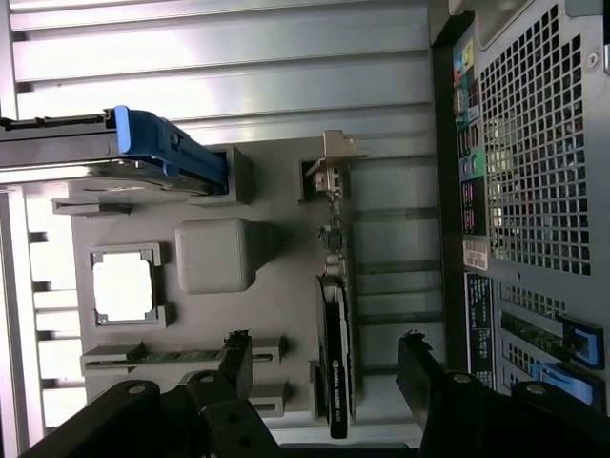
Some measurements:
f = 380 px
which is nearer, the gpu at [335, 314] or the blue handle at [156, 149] The blue handle
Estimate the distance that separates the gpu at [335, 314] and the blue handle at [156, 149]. 126 mm
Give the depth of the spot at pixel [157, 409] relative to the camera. 99 mm
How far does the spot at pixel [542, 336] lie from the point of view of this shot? 201 mm
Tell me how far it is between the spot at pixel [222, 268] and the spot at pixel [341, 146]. 72 mm
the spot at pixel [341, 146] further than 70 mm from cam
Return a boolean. True
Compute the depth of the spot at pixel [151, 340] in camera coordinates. 290 mm
